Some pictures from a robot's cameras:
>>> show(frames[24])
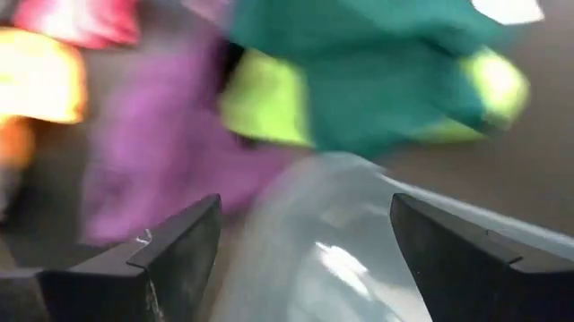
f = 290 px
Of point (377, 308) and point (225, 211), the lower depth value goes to point (377, 308).
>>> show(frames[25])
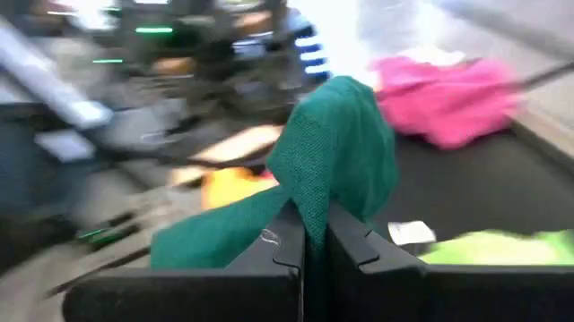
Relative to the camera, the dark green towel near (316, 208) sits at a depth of 8.5 cm.
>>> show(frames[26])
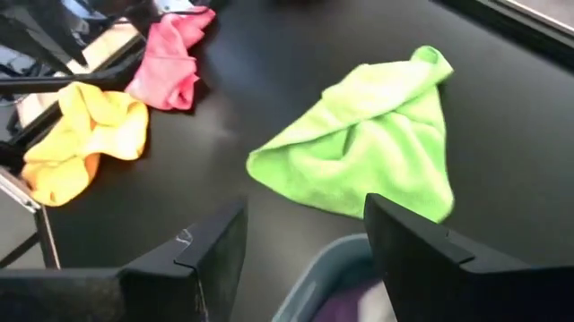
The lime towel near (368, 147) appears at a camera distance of 33.8 cm.
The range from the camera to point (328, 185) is 33.9 cm.
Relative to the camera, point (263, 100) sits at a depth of 45.7 cm.
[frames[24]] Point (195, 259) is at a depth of 7.9 cm.
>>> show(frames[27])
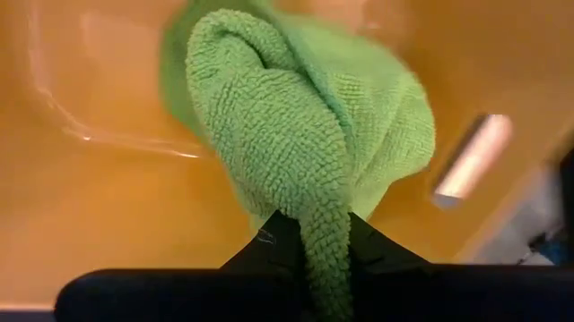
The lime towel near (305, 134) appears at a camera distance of 8.5 cm.
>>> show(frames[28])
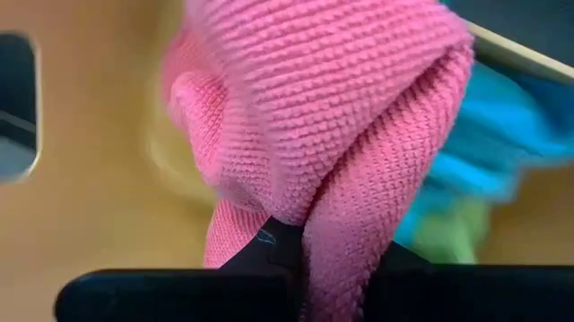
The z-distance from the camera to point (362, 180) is 7.1 cm.
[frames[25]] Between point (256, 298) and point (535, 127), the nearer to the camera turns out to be point (256, 298).
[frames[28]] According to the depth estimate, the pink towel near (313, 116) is 6.9 cm from the camera.
